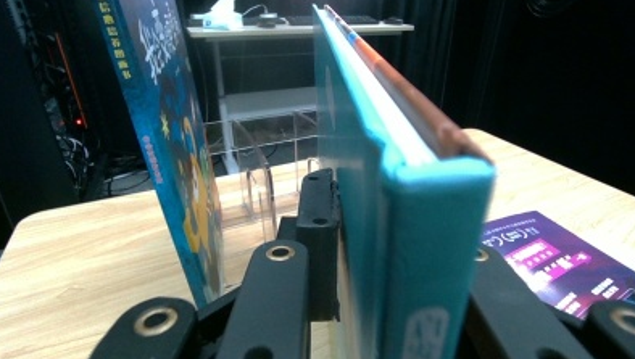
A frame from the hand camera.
Along the optical axis, the point at (429, 37) lies beyond the point at (574, 24) by 1.20 meters.
From the lens, the point at (219, 309) is about 0.07 meters away.
The range from the camera to the point at (258, 259) is 0.07 meters.
Out of the point at (21, 84) and the point at (286, 103), the one further from the camera is the point at (286, 103).
In the real scene, the point at (286, 103) and the point at (258, 259) are separated by 2.01 meters, point to point.
